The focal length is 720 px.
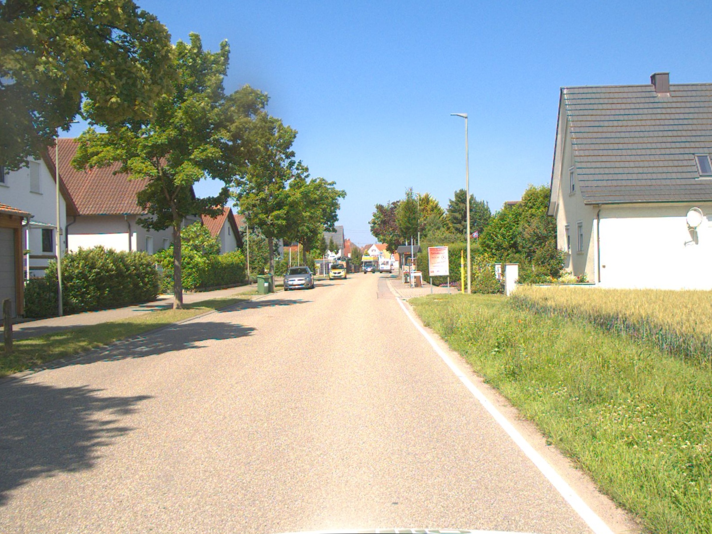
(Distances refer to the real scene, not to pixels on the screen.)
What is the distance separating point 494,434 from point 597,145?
3039 cm

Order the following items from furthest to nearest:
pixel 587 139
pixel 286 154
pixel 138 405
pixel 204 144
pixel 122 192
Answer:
pixel 286 154, pixel 122 192, pixel 587 139, pixel 204 144, pixel 138 405

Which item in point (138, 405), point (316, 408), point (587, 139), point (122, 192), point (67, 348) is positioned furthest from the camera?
point (122, 192)

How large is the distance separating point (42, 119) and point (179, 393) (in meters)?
8.95

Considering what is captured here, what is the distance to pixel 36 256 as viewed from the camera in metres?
32.8

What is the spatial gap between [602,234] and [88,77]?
85.7 feet

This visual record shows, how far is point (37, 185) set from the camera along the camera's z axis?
3316cm

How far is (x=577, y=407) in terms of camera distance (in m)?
7.15

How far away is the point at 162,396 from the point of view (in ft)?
28.3

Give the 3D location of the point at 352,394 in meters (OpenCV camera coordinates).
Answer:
(-0.04, 1.43, 8.44)

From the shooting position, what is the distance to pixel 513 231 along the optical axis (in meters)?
44.3

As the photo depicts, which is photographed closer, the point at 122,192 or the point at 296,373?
the point at 296,373

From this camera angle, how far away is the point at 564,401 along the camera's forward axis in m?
7.40

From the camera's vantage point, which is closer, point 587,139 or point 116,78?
point 116,78

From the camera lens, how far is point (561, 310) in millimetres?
16887

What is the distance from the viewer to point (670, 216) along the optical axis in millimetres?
32389

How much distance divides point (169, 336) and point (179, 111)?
9.38m

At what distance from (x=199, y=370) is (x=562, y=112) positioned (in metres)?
30.7

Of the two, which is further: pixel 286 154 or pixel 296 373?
pixel 286 154

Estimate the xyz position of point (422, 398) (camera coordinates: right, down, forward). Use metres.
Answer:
(0.76, 1.45, 8.26)

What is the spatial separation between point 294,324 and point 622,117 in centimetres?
2354

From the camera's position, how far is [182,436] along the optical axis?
21.1 ft

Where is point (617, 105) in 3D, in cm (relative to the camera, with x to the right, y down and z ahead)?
(1307, -770, 3555)
